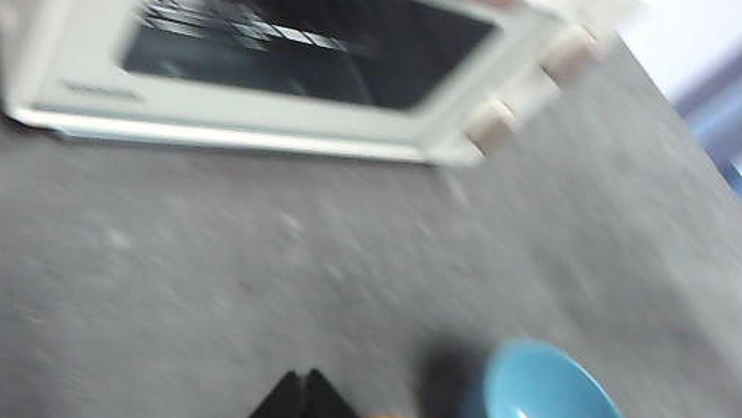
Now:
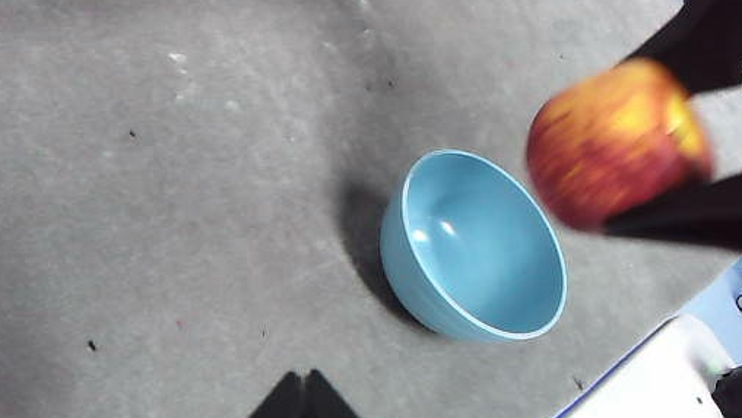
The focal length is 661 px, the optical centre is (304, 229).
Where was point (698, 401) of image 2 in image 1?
out of view
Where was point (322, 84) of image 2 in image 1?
[414, 262]
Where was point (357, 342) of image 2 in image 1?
out of view
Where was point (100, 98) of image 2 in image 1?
[223, 251]
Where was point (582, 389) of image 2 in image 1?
out of view
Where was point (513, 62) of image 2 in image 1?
[594, 265]
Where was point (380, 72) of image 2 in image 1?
[469, 258]
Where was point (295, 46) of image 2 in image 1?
[394, 225]
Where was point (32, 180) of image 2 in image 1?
[157, 317]
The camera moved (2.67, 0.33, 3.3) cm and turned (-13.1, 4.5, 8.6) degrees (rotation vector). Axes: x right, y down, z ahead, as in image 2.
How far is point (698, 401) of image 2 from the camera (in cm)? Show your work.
Match in image 1: out of view, so can't triangulate
Depth by eye ≈ 51.6 cm
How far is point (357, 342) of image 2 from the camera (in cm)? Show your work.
Match in image 1: out of view, so can't triangulate
Depth by eye ≈ 38.1 cm
